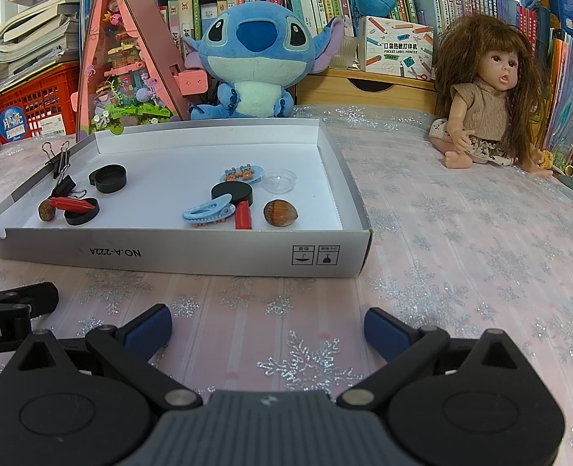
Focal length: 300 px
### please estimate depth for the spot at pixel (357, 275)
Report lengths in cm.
18.1

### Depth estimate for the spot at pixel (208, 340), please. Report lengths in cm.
14.3

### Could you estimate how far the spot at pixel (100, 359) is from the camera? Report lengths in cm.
6.6

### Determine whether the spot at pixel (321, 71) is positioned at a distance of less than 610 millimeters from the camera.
Yes

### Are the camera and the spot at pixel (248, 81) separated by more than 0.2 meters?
Yes

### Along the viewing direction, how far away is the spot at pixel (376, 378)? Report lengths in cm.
6.2

